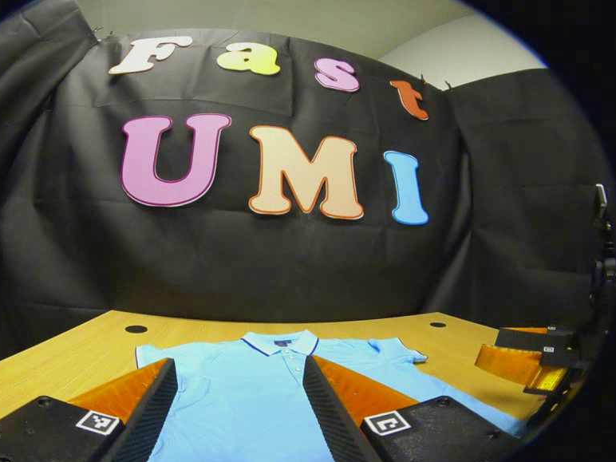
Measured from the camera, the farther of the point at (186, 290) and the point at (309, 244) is the point at (309, 244).
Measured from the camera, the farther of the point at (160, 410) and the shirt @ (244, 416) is the shirt @ (244, 416).
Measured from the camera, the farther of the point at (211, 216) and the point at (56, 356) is the point at (211, 216).
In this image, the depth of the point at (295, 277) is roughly 672 millimeters.
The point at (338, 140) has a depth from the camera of 744 millimeters.
